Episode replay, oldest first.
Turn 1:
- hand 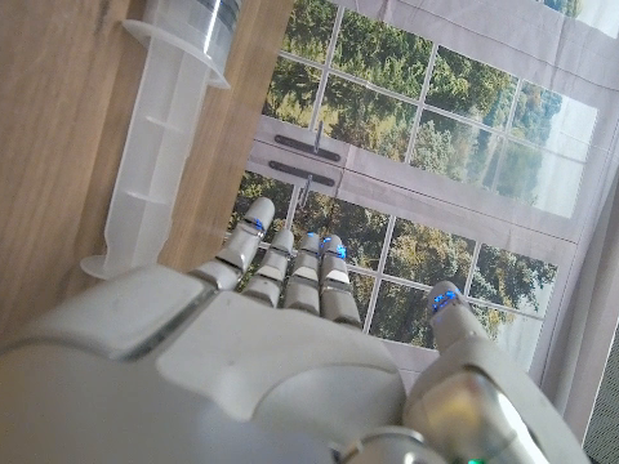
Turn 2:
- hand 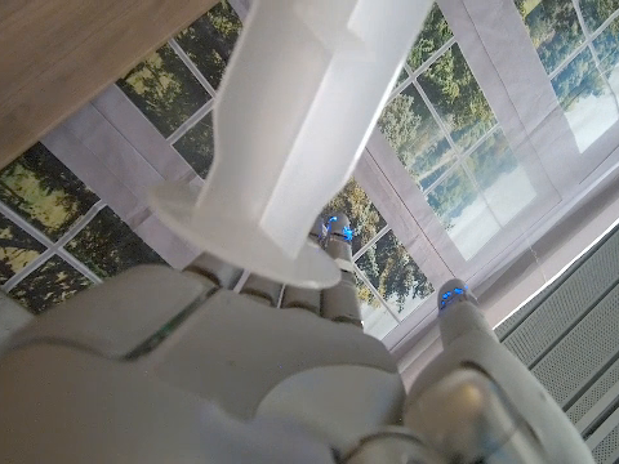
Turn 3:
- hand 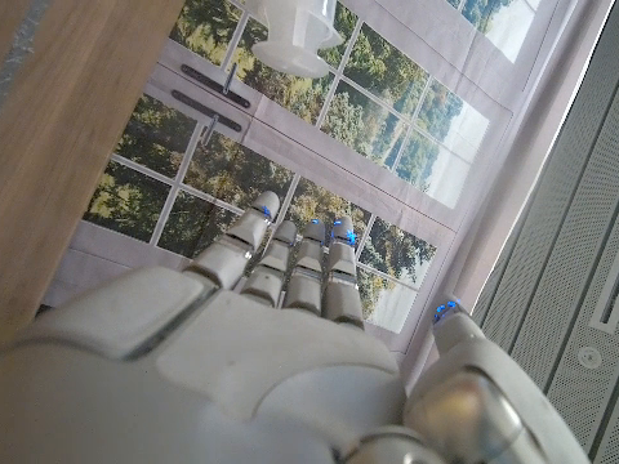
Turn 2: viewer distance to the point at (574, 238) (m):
0.648
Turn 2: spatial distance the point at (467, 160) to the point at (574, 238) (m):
0.357
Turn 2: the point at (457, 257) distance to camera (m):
0.656
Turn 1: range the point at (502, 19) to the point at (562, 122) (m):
0.239
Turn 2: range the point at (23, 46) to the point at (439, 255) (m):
0.727
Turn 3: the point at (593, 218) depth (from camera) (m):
1.088
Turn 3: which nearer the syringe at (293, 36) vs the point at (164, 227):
syringe at (293, 36)
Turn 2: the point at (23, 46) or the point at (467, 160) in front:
point at (23, 46)
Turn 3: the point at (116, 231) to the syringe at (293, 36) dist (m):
0.525
